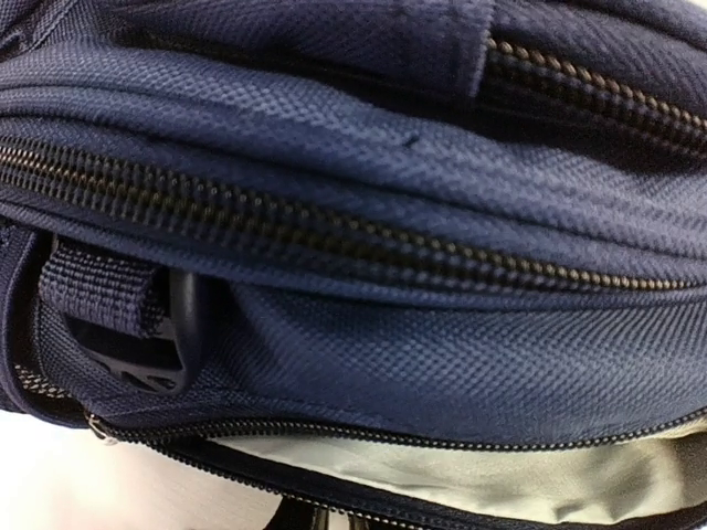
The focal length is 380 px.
Starting from the current fingertip position, how should the arm move in the gripper frame to reach the bag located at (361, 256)?
Answer: 0.1 inches right, then 2.6 inches up, then 0.6 inches back
Starting from the current fingertip position, how should the arm move in the gripper frame to reach the black buckle?
Answer: 1.3 inches left, then 1.7 inches up, then 0.6 inches back
